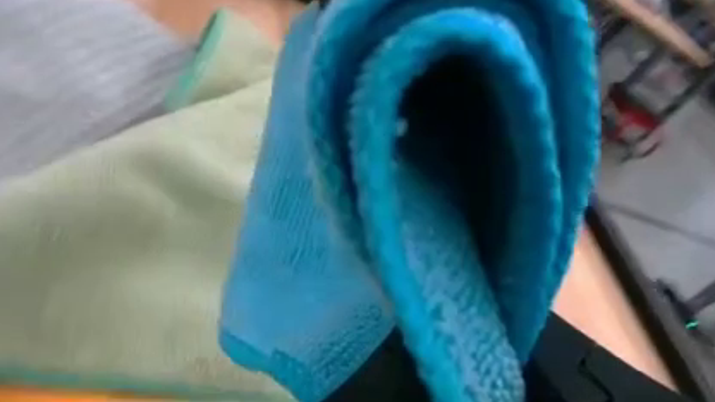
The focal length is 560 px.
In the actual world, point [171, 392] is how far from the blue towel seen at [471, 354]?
As the crow flies, point [171, 392] to the blue towel seen at [471, 354] is 17.8 cm.
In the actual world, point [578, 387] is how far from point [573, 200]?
As the crow flies, point [578, 387] to point [573, 200] is 2.3 cm.
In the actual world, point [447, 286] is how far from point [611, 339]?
As the crow flies, point [447, 286] to point [611, 339] is 40.4 cm.
